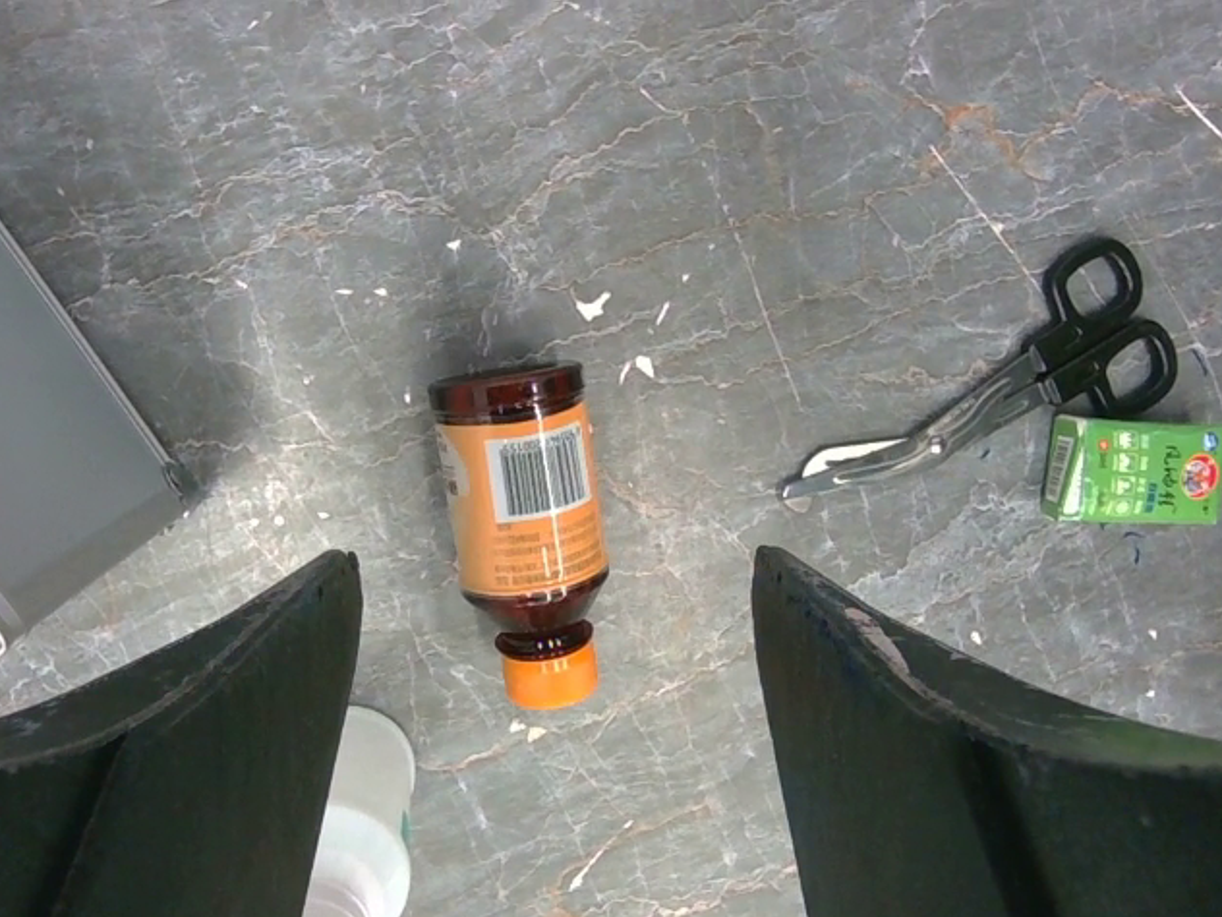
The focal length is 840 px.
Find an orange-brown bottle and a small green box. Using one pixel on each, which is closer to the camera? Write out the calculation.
Orange-brown bottle: pixel (513, 422), depth ~ 22.1 cm
Small green box: pixel (1134, 473), depth ~ 27.5 cm
Compare the depths: 22.1 < 27.5
Closer to the camera: orange-brown bottle
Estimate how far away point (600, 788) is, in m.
0.291
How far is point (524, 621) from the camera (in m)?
0.236
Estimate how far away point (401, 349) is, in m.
0.256
